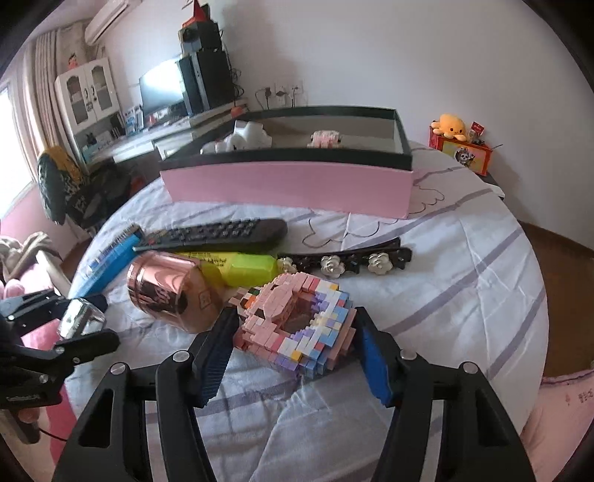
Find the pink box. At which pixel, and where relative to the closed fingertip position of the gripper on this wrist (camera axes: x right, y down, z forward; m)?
(289, 185), offset (-0.003, -0.097, 0.069)

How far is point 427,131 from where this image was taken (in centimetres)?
97.3

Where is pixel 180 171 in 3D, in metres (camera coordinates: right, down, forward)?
(-0.129, -0.095, 0.230)

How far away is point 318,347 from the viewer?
0.279ft

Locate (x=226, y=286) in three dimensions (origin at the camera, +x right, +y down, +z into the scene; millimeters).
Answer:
(-45, 22, 151)

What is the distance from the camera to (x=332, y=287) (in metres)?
0.11

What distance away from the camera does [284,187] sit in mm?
201

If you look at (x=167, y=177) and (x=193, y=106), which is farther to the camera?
(x=193, y=106)

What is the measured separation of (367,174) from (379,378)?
0.479ft

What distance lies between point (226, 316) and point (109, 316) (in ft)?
0.43

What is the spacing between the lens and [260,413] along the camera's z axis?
0.09 meters

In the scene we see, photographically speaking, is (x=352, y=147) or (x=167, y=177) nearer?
(x=167, y=177)

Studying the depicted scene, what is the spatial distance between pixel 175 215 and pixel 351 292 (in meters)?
0.21

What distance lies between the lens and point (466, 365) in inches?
2.38

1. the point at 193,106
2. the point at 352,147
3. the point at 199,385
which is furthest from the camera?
the point at 193,106

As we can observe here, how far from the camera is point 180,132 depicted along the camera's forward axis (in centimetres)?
89.3

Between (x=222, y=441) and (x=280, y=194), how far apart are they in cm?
19.6

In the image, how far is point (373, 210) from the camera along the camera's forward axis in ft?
0.61
